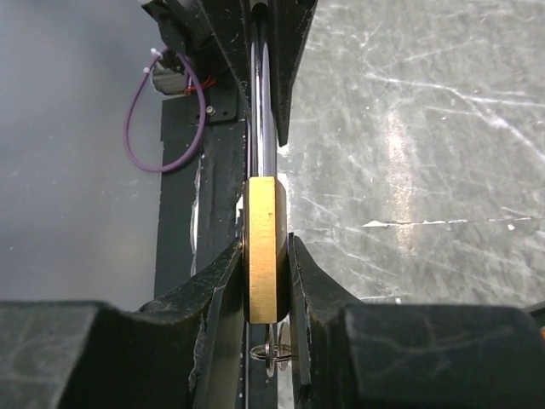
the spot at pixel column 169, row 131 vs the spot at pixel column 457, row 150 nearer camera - The spot at pixel column 457, row 150
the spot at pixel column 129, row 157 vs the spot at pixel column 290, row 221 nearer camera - The spot at pixel column 290, row 221
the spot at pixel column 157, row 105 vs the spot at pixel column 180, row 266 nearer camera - The spot at pixel column 180, row 266
